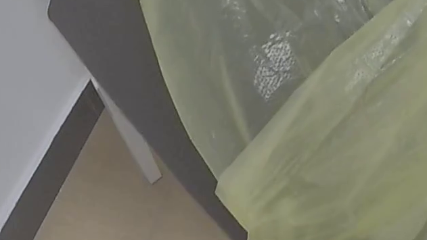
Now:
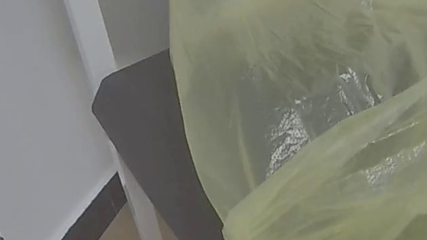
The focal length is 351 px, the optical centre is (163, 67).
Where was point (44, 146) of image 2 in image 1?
[13, 60]
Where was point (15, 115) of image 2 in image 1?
out of view
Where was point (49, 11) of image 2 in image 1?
out of view
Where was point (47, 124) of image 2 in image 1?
[12, 37]
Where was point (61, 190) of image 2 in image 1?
[39, 102]
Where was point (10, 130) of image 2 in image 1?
out of view
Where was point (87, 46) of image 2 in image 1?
out of view
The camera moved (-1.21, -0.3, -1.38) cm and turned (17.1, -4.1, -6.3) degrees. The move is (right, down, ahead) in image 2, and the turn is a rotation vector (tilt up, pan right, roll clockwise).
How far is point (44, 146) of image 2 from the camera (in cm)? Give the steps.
In image 1: (13, 60)
Lens distortion: too large to triangulate
Depth ≈ 53.7 cm
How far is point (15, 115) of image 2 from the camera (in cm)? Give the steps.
In image 1: out of view, so can't triangulate
Depth ≈ 48.1 cm
